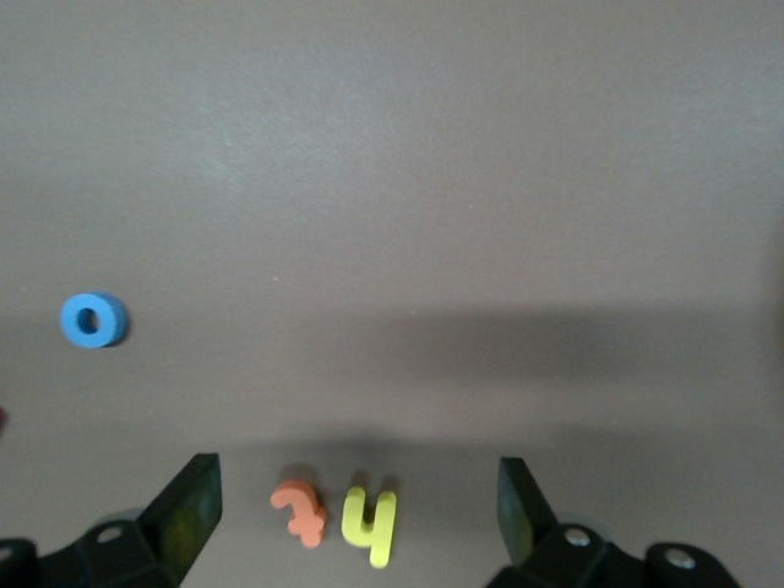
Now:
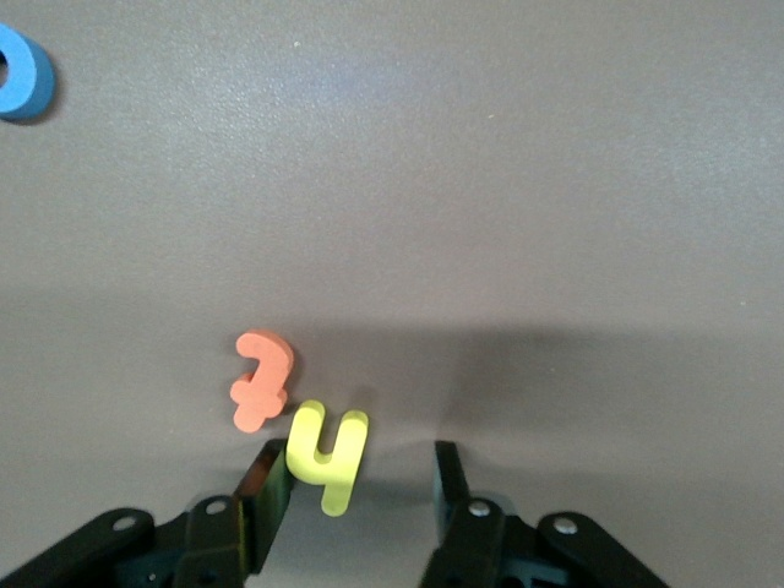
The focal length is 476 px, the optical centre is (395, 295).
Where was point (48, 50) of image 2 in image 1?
[121, 299]
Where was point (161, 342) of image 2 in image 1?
hidden
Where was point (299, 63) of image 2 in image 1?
[278, 290]
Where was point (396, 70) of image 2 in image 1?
[343, 288]
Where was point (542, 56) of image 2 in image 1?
[443, 269]
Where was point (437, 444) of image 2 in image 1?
on the gripper
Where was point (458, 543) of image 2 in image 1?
on the gripper
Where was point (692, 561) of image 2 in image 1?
out of view
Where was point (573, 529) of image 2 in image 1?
on the gripper
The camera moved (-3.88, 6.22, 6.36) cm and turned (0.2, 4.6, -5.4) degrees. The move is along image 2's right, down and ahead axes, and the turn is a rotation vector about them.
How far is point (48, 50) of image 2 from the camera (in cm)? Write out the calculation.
Match in image 1: (121, 299)
Lens distortion: small
Without the rotation = (121, 299) rotated by (-0.2, -4.6, 5.4) degrees = (68, 272)
Parallax in y = 272 - 50 = 222 px
Pixels from centre = 272 - 295 = -23 px
Depth = (focal length × move down - pixels from centre × move ahead) / parallax = (476 × 6.22 - (-23) × 6.36) / 222 = (2960.72 - (-146.28)) / 222 = 3107 / 222 = 14.0 cm
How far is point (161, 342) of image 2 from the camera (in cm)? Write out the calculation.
Match in image 1: hidden, so can't triangulate
Estimated depth ≈ 15.0 cm
